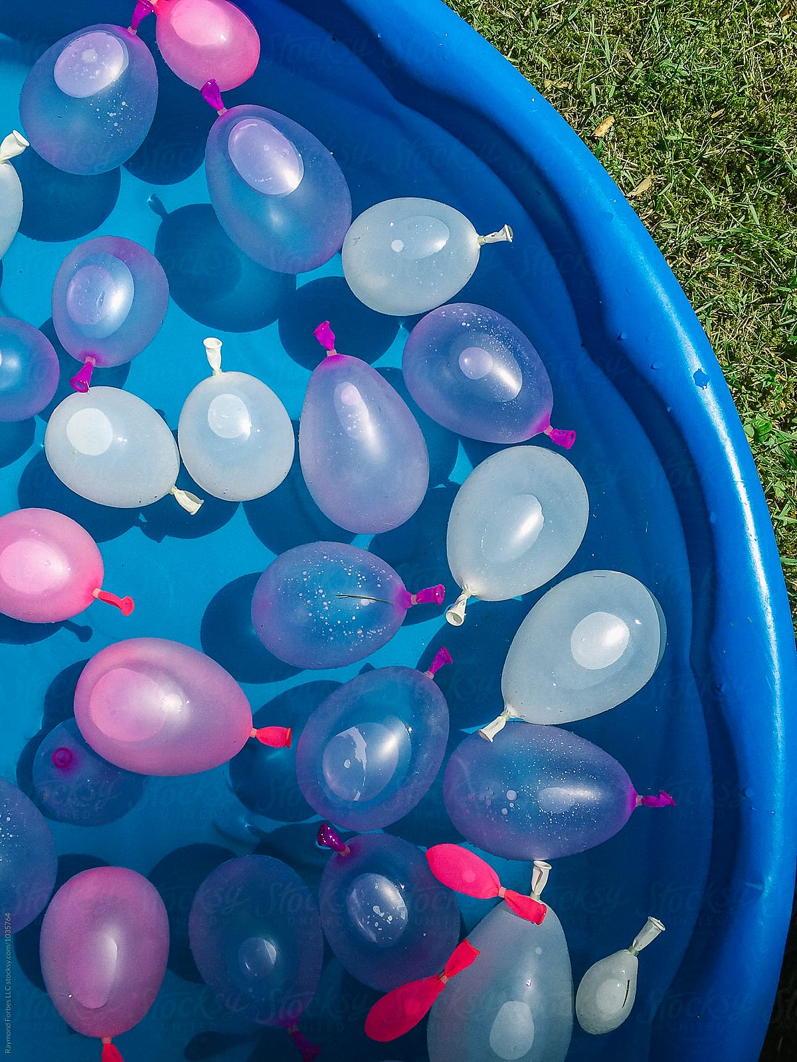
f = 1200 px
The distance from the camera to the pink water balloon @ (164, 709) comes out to 480 mm.
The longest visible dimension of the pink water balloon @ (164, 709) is 89 mm.
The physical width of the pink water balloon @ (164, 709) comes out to 54 mm.
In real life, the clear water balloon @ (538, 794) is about 95 mm long.
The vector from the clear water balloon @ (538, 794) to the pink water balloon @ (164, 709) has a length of 155 mm.
